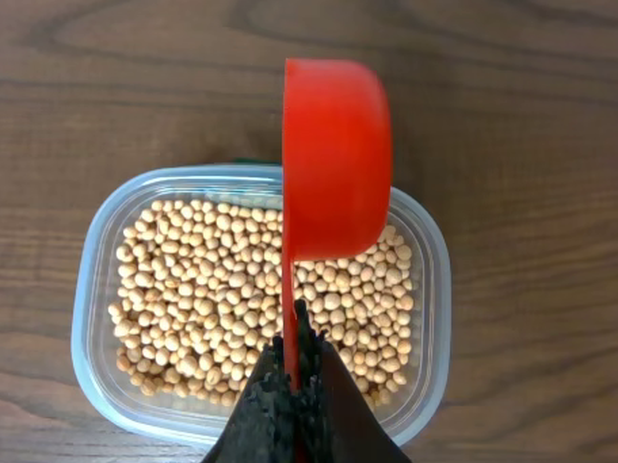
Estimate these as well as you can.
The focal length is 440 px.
(1) So how far away from us is pixel (271, 436) in this picture, in cm? Digits only.
Solution: 6.4
(2) Camera distance of pixel (435, 275), in cm? Digits only.
Solution: 18.9
(3) Estimate depth: pixel (34, 23). Give it in cm. Digits only.
Solution: 28.2
(4) How far away from the viewer does pixel (50, 194) sit, in cm? Digits only.
Solution: 26.5
(5) How far is pixel (456, 125) from where the picture was taken, in cm? Digits only.
Solution: 27.0
(6) Tell me how far into the scene pixel (96, 329) sits, measured from the camera. Give it in cm. Digits only.
Solution: 18.9
(7) Is pixel (617, 230) at less than 60 cm from the camera? (yes/no)
Solution: yes
